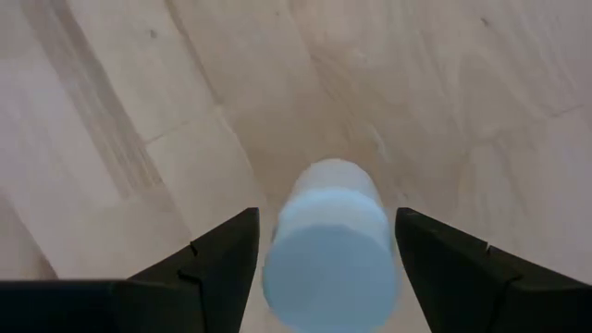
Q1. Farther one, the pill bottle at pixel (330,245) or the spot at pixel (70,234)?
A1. The spot at pixel (70,234).

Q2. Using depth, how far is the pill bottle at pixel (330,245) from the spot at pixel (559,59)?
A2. 11.9 centimeters.

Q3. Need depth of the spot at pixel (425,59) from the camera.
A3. 12.4 centimeters.

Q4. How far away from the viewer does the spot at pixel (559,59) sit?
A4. 11.8 centimeters.

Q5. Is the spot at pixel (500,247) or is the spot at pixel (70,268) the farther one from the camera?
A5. The spot at pixel (70,268).

